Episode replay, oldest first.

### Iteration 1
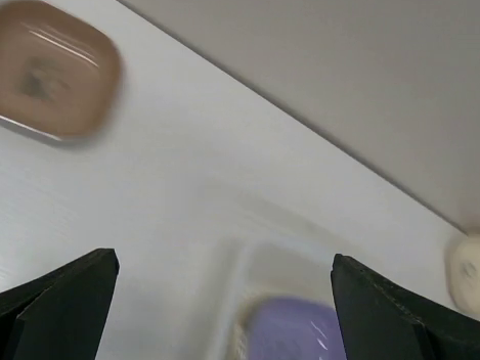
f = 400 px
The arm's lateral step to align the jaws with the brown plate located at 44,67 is twenty-one centimetres left.

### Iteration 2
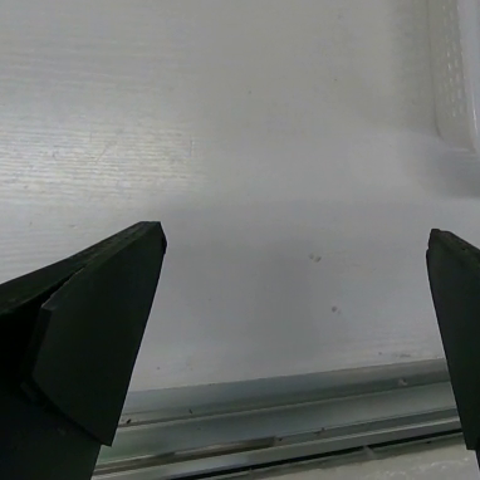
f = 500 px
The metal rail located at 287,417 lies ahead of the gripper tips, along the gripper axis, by one centimetre.

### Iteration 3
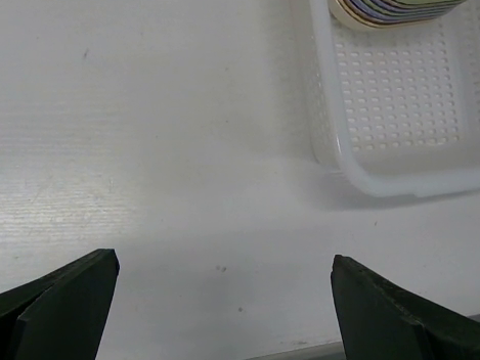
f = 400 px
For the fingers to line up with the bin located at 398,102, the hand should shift seventeen centimetres right.
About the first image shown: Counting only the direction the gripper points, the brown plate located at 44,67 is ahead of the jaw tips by thirty-three centimetres.
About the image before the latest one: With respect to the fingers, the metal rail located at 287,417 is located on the left.
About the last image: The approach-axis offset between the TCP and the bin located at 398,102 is twenty-seven centimetres.
